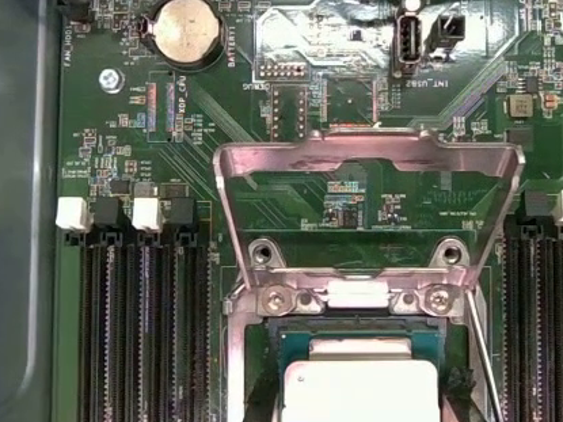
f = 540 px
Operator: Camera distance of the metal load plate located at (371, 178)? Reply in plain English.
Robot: The range from the camera to the metal load plate located at (371, 178) is 16.0 centimetres.
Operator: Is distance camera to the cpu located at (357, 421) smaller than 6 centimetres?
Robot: Nope.
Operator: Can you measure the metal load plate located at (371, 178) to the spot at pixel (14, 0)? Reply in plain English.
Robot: The distance from the metal load plate located at (371, 178) to the spot at pixel (14, 0) is 11.1 centimetres.
